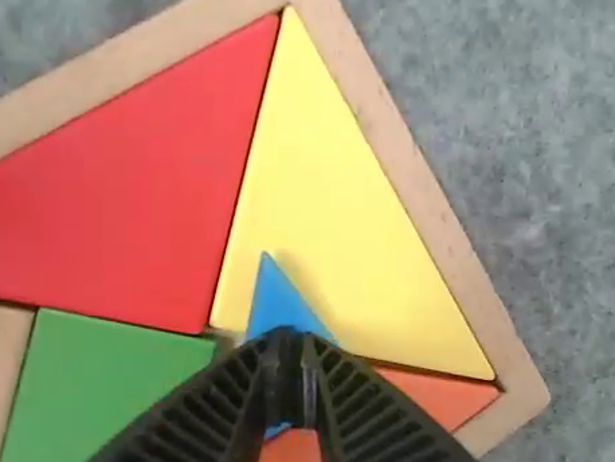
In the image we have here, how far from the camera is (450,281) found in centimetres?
14.1

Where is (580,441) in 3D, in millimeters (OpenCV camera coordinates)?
(72, 55, 160)

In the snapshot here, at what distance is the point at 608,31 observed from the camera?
0.499 feet

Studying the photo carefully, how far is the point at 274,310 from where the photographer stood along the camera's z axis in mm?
131

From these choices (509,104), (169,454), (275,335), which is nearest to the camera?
(169,454)

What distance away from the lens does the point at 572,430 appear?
6.25 inches

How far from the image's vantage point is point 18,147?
11.9 centimetres

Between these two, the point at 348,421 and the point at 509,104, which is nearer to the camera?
the point at 348,421

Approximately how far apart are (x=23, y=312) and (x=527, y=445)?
124mm

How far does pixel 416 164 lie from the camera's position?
0.137 metres

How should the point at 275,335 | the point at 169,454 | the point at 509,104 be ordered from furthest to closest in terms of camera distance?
the point at 509,104, the point at 275,335, the point at 169,454

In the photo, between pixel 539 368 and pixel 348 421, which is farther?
pixel 539 368

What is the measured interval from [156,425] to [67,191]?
0.052 m

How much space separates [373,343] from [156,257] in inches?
2.03

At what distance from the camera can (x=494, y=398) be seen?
146mm

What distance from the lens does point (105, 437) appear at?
127mm

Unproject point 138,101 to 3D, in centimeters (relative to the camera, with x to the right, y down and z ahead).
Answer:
(-3.4, -2.6, 12.3)

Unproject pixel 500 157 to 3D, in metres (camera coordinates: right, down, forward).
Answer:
(0.047, -0.018, 0.149)

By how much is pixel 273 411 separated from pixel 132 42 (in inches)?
3.04

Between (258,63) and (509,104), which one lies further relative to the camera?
(509,104)

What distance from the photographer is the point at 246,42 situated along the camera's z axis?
0.414ft

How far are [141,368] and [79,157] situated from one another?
0.045m
